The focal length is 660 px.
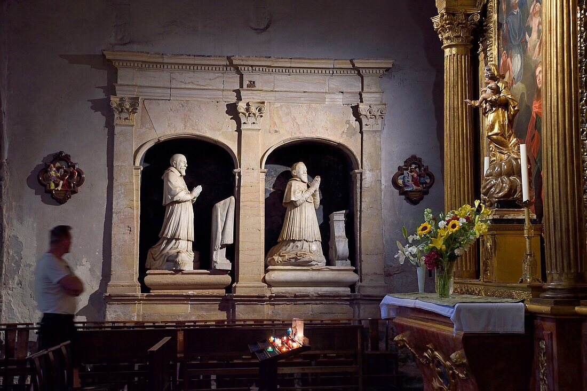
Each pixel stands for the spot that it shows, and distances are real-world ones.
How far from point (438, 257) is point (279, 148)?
561cm

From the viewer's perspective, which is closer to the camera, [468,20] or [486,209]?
[486,209]

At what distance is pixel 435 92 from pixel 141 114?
451 centimetres

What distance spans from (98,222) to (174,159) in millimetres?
1426

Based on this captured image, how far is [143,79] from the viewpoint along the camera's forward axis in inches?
384

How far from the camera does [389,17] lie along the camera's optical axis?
33.9 ft

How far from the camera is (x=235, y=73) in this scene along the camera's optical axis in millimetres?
9961

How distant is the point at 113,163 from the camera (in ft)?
31.3

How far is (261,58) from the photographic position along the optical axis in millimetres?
9859

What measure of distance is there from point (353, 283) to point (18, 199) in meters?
5.02

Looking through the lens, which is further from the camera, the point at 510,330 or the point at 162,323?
the point at 162,323

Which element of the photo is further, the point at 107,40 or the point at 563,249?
the point at 107,40

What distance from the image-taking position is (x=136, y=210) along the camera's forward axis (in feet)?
31.3

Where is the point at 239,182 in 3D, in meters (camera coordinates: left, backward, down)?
(0.81, -9.78, -0.19)

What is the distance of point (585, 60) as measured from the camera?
461 centimetres

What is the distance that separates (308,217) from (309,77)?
2.14m

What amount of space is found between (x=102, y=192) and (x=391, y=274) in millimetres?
4439

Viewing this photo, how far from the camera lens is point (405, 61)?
33.7 ft

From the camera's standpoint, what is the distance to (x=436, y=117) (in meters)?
10.2

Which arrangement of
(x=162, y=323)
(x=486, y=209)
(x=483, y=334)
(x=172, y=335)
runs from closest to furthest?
1. (x=483, y=334)
2. (x=486, y=209)
3. (x=172, y=335)
4. (x=162, y=323)

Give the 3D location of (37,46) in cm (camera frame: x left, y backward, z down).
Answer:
(379, -972, -220)

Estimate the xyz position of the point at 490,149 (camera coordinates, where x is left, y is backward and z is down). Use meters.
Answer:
(-1.85, -6.18, -0.43)

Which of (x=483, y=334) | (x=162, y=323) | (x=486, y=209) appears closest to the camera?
(x=483, y=334)
